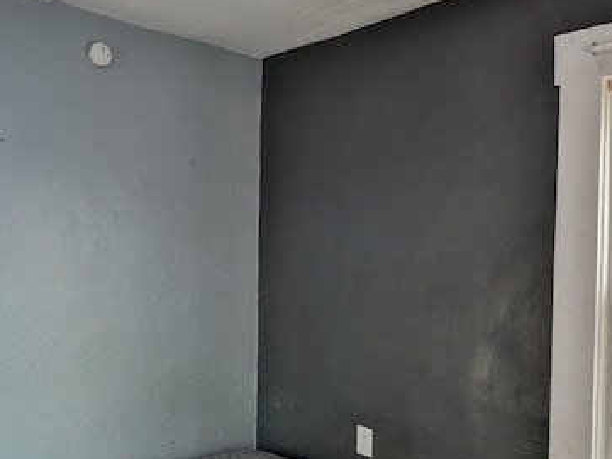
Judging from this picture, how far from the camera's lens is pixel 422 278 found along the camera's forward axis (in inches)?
97.8

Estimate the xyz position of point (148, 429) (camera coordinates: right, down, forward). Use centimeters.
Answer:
(-70, 89, 270)

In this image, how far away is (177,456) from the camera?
2800 millimetres

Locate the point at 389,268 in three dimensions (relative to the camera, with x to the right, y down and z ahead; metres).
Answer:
(0.33, 0.16, 2.60)

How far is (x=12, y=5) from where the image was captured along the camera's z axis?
2.35 meters

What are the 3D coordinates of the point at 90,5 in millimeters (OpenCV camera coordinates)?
(-860, -889, 2514)

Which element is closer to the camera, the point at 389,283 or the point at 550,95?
the point at 550,95

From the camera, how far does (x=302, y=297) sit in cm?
293

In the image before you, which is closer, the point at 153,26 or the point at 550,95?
the point at 550,95

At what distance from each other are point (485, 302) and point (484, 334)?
0.11 meters

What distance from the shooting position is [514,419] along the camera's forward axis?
220 cm

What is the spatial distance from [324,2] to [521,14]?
27.6 inches

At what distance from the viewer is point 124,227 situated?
2645 mm

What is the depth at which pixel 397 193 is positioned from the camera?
102 inches

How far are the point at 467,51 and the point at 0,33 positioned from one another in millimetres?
1717

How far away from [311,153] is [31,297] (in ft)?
4.49

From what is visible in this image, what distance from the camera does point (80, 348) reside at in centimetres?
249

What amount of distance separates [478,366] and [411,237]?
55cm

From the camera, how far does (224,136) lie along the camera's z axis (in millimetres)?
3037

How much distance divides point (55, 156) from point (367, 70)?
1.32m
